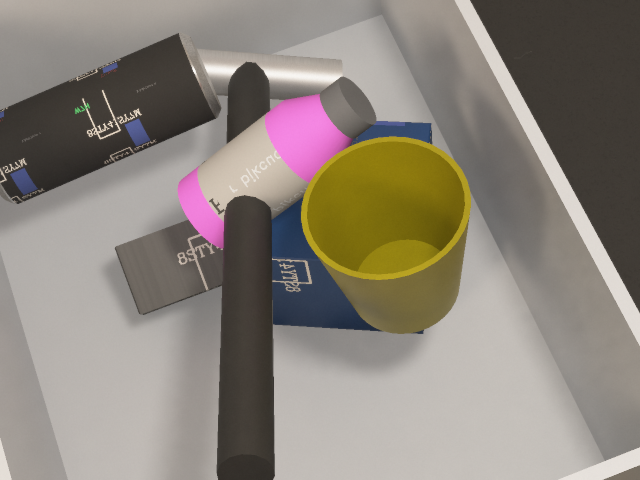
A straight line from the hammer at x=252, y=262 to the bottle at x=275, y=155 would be 2.5 inches long.
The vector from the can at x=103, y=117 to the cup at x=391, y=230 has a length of 6.8 inches.
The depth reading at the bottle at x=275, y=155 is 28.9 inches.
